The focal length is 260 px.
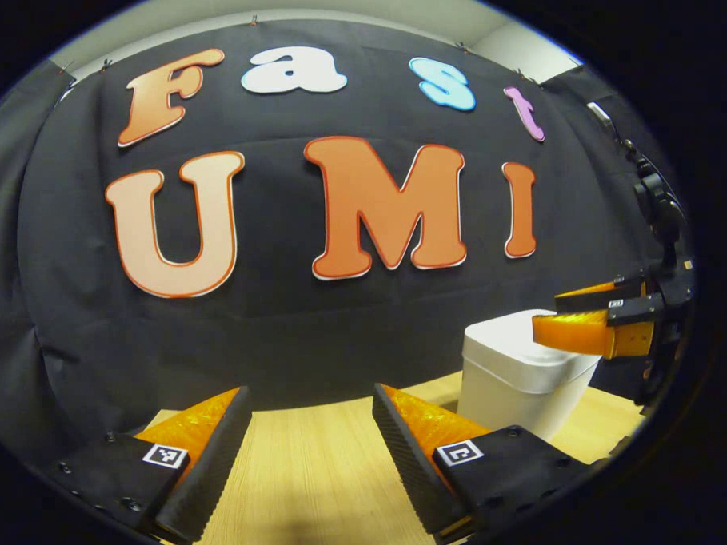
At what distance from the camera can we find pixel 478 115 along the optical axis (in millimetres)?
586

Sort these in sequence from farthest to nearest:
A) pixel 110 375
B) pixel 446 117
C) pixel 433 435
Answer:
pixel 446 117, pixel 110 375, pixel 433 435

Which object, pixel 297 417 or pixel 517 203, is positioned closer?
pixel 297 417

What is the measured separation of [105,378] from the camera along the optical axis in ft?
1.004

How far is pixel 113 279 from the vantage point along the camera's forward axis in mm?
338

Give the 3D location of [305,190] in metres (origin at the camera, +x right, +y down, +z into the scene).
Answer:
(-0.103, -0.175, 0.447)

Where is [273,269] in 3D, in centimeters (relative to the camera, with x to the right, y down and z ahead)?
(-16.3, -0.6, 44.6)

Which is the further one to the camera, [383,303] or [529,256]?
[529,256]

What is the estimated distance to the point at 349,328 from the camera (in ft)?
1.671

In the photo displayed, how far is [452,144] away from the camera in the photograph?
548 millimetres

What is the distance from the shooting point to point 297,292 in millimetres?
466

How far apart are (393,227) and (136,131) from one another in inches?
24.77

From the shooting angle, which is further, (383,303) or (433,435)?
(383,303)

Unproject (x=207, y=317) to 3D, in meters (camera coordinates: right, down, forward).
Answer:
(-0.294, 0.099, 0.415)

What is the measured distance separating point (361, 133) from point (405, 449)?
56.4cm

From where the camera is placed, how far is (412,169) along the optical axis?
1.670 ft

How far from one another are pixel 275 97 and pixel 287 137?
5.16 inches

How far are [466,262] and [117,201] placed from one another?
794 millimetres

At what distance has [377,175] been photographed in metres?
0.484

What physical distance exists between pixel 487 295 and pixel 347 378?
419mm

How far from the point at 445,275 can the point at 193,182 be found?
0.569 meters

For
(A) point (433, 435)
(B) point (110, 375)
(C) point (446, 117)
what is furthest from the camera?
(C) point (446, 117)

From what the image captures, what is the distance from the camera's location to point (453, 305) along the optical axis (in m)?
0.583
